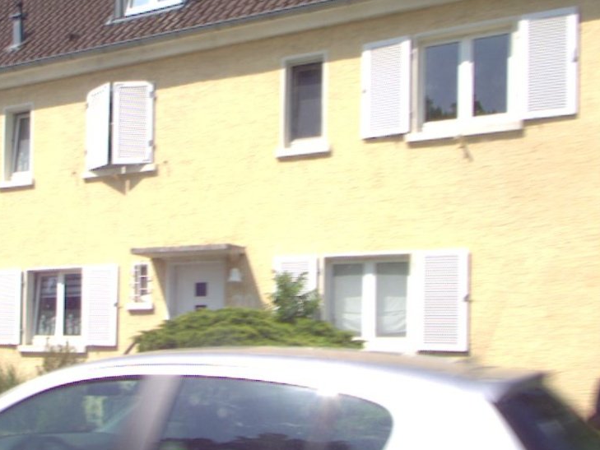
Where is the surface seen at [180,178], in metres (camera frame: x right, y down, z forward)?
(-1.95, -0.73, 13.15)

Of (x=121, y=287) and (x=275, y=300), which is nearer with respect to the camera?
(x=275, y=300)

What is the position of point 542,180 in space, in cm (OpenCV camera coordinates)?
(304, -51, 1116)

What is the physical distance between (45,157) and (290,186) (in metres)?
4.79

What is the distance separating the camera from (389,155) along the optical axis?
11.9m

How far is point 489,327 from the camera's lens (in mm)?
11125

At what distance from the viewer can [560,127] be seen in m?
11.2

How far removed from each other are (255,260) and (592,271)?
15.0ft

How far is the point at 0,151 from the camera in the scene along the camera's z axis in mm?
14681

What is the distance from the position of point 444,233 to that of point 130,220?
5.11 m

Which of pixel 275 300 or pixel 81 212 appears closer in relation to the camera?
pixel 275 300

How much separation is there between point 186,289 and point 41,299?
3.08 metres

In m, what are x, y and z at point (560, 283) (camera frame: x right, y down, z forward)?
(3.24, 0.74, 10.90)

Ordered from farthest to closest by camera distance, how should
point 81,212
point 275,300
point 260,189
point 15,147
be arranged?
point 15,147
point 81,212
point 260,189
point 275,300

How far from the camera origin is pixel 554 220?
1106 centimetres

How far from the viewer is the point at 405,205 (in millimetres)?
11760

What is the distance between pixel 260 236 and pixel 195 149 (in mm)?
1841

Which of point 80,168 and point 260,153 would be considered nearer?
point 260,153

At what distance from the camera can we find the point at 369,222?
11.9 m

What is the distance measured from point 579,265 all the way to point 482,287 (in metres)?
1.15

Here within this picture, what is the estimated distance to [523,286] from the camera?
11.0 m

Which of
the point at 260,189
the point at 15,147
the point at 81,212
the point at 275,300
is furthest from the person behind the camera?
the point at 15,147

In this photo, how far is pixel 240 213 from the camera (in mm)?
12654
